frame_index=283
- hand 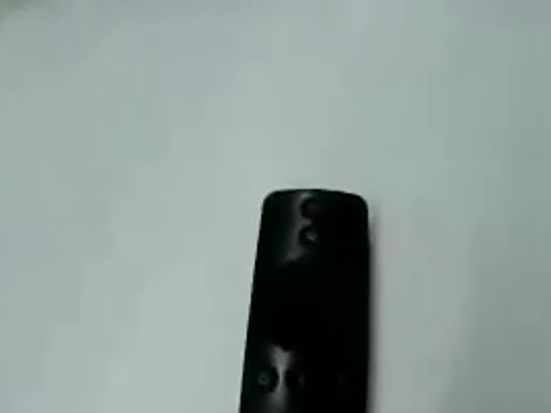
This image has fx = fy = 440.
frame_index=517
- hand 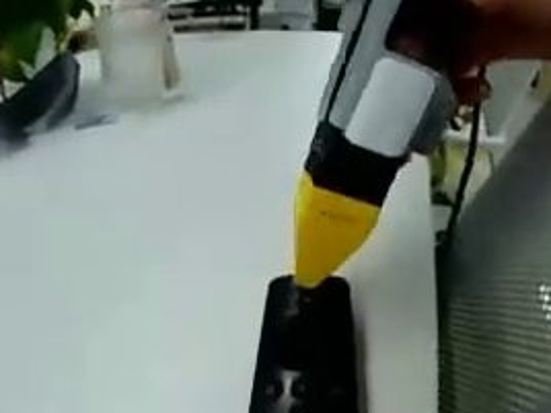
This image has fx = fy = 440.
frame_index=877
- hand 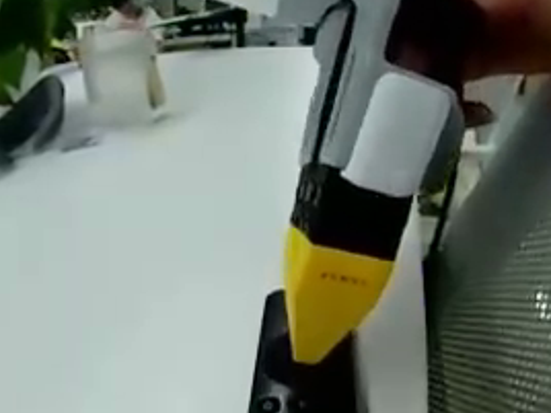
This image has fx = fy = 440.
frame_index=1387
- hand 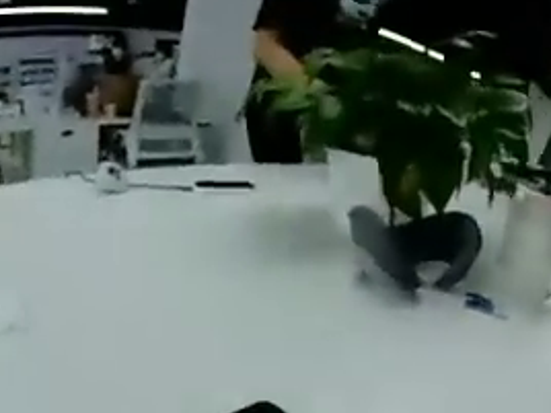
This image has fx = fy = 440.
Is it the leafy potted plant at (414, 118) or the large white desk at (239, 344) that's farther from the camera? The leafy potted plant.
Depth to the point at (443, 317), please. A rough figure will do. Roughly 419 millimeters.
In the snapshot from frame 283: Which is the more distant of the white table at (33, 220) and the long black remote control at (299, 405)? The white table.
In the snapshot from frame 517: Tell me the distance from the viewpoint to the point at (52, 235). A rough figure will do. Roughly 271 millimeters.
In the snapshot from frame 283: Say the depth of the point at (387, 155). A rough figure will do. Roughly 181 millimeters.
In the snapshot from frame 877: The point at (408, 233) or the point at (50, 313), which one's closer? The point at (50, 313).
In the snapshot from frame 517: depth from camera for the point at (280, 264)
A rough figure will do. Roughly 236 millimeters.
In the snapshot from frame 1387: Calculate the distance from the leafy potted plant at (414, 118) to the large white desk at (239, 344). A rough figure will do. Roughly 329 millimeters.
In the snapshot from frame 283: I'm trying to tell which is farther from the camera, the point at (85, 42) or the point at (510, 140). The point at (85, 42).
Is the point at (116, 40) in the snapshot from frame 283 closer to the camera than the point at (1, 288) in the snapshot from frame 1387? Yep.
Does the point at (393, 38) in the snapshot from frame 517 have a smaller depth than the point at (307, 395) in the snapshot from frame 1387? Yep.
